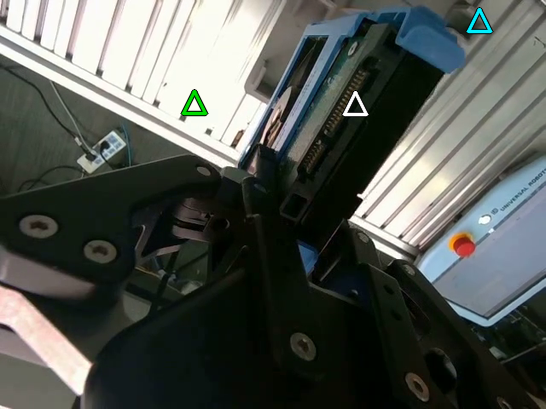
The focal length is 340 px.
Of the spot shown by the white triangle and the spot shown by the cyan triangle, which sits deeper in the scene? The spot shown by the cyan triangle.
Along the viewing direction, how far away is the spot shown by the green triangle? ~46.3 centimeters.
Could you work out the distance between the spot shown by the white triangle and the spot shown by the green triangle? ~39.1 centimeters.
